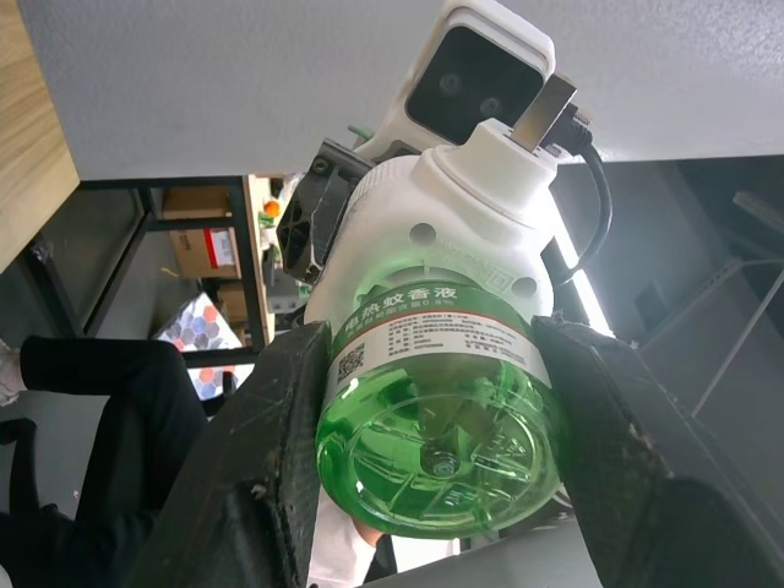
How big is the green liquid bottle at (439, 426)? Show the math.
Physical span ≈ 4.9 cm
Endpoints: (431, 538), (450, 283)
Apparent span = √((450 - 431)² + (538 - 283)²) = 256 px
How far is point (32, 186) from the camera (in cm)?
42.8
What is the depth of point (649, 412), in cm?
6.4
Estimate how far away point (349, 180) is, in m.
0.157
